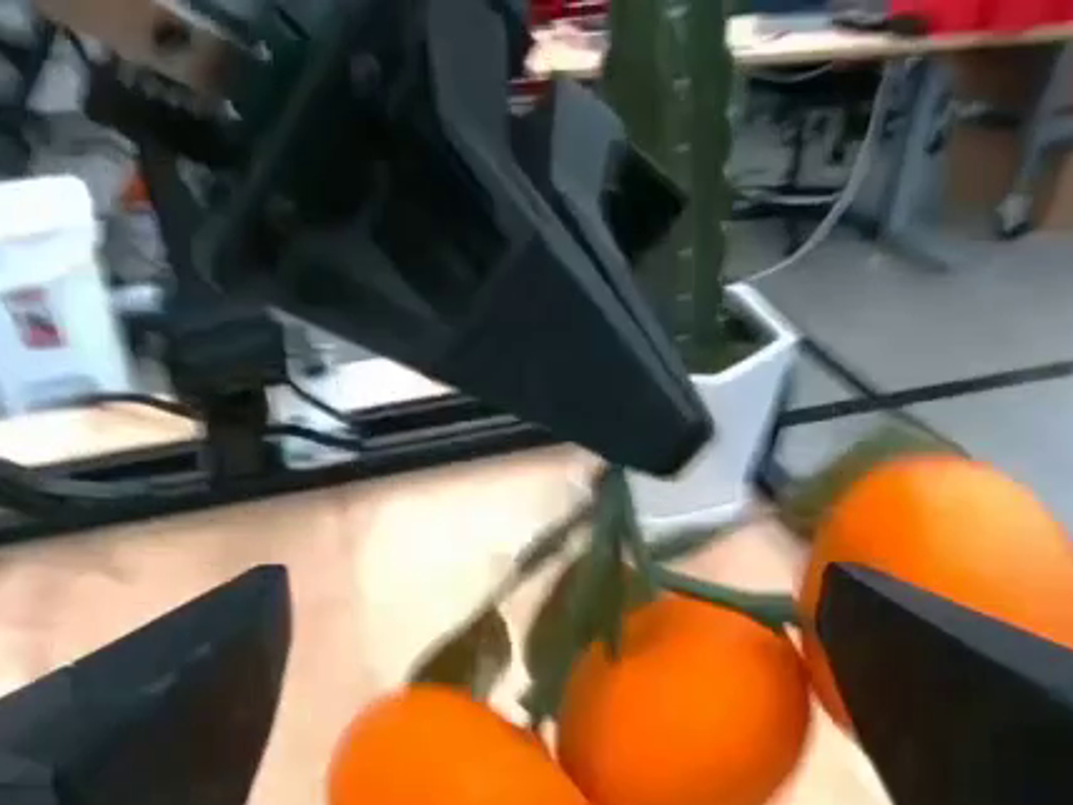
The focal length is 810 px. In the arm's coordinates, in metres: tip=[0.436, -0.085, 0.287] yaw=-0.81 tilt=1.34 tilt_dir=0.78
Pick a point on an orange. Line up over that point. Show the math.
Orange: pixel (685, 715)
Going straight down, the gripper lands at: (556, 721)
Offset right in the picture ≈ 0.018 m
Offset up in the picture ≈ -0.004 m
Picture right, in the arm's axes = (cos(yaw), sin(yaw)) = (cos(-0.81), sin(-0.81)) = (0.689, -0.724)
Picture up, in the arm's axes = (-sin(yaw), cos(yaw)) = (0.724, 0.689)
Move = offset right * picture right + offset up * picture up = 0.018 * (0.689, -0.724) + (-0.004) * (0.724, 0.689) = (0.010, -0.016) m
New position = tip + move = (0.436, -0.085) + (0.010, -0.016) = (0.446, -0.101) m
Length of the move = sqrt(0.010^2 + (-0.016)^2) = 0.019 m
Lined up to begin with (within 0.02 m)? 0.019 < 0.02, so yes
